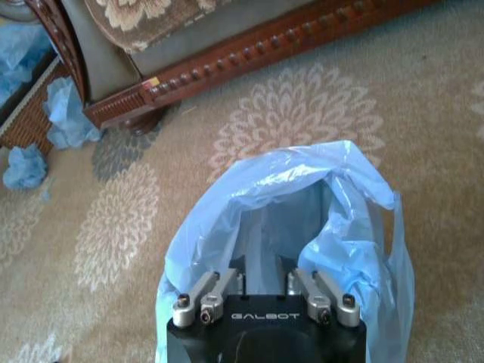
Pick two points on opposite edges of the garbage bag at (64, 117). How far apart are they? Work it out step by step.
Real size ≈ 28.8 cm
Edges: (47, 87), (80, 146)
Apparent size = √((80 − 47)² + (146 − 87)²) = 68 px
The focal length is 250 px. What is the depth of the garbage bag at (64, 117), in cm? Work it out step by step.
Distance from the camera = focal length × real size ÷ apparent size = 250 × 28.8 ÷ 68 = 105.9 cm
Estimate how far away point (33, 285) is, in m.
0.782
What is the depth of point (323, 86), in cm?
66.7
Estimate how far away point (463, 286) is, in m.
0.377
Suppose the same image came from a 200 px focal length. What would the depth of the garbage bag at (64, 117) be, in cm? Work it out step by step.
Distance from the camera = focal length × real size ÷ apparent size = 200 × 28.8 ÷ 68 = 84.7 cm
